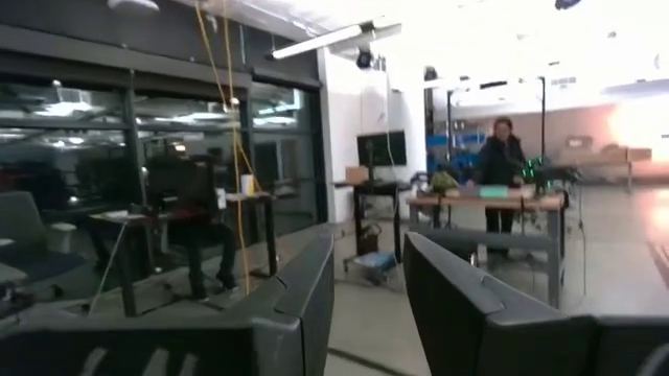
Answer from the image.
**Question:** Depth of the person seen at [501, 157] from the viewer? Reply in plain English.
**Answer:** I'd say 3.11 m.

